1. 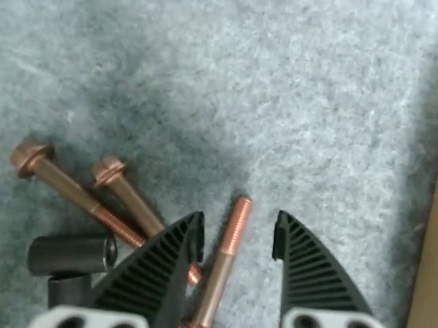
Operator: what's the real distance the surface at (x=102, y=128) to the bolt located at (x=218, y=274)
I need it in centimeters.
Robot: They're about 9.3 cm apart.
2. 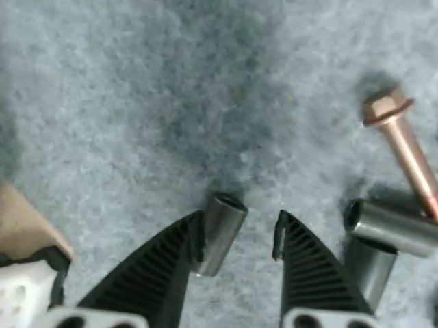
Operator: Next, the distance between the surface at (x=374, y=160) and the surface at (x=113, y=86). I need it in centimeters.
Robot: Best guess: 12.0 cm.
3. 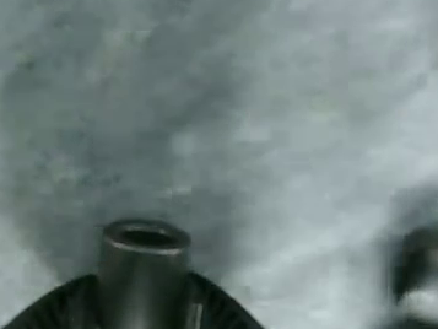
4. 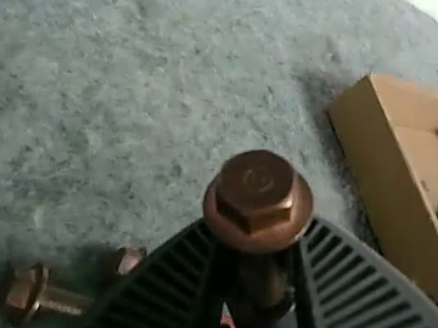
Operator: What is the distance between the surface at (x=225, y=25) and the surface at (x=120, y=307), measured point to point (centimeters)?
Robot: roughly 25.5 cm
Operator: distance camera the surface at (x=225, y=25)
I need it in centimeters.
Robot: I'd estimate 33.1 cm.
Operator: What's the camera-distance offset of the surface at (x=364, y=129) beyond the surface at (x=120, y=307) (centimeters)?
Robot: It's 22.3 cm deeper.
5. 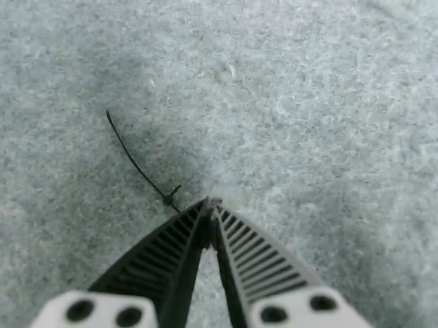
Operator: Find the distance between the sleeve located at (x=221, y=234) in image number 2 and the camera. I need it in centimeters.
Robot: Roughly 13.2 cm.
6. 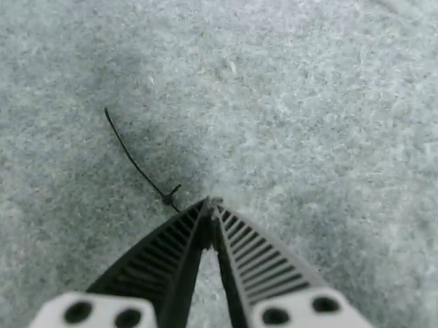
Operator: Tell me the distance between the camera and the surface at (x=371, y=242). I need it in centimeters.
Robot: Depth: 17.1 cm.
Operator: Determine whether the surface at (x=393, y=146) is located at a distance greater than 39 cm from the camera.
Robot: No.
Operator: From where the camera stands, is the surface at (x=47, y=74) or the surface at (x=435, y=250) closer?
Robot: Going with the surface at (x=435, y=250).
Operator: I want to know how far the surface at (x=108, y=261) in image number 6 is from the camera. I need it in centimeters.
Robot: 16.7 cm, roughly.
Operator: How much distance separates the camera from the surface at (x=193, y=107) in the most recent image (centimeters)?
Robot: About 20.0 cm from the camera.
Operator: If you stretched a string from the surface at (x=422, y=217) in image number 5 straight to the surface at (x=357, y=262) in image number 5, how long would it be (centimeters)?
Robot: Somewhere around 4.7 cm.
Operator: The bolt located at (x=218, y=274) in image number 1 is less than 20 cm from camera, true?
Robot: Yes.
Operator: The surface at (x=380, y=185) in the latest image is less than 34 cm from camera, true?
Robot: Yes.
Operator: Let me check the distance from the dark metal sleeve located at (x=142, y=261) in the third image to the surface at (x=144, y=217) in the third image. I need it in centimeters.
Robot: It's about 1.5 cm.
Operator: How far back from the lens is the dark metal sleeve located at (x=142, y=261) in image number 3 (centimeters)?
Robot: Close to 10.5 cm.
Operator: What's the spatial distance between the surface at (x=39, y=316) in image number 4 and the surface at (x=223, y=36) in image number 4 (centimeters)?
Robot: roughly 19.5 cm
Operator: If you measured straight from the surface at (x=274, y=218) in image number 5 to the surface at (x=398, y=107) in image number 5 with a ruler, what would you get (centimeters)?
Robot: ~11.2 cm
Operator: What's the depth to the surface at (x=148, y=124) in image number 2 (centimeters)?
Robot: Maybe 14.0 cm.
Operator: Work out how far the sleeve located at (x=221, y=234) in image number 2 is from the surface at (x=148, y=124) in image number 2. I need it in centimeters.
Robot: I get 5.9 cm.
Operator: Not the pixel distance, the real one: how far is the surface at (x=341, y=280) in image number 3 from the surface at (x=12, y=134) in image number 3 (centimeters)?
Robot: 7.8 cm or so.
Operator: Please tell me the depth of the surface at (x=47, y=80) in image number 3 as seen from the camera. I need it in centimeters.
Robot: 11.1 cm.
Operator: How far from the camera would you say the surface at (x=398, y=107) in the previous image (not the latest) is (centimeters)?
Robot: I'd say 20.1 cm.
